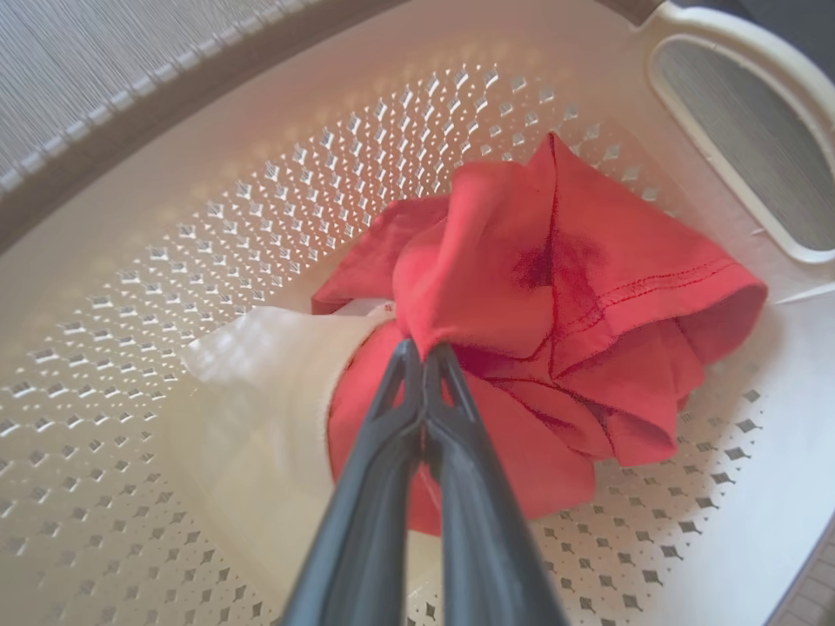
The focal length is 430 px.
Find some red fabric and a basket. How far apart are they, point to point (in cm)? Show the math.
Red fabric: pixel (584, 301), depth ≈ 15.6 cm
Basket: pixel (55, 527), depth ≈ 15.8 cm
Difference in the image plane ≈ 22.1 cm
Depth difference = 15.8 - 15.6 = 0.2 cm
Total distance = √(difference in the image plane² + depth difference²) = √(22.1² + 0.2²) = 22.1 cm
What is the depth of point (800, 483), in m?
0.147
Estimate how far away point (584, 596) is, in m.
0.173
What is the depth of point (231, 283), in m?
0.192
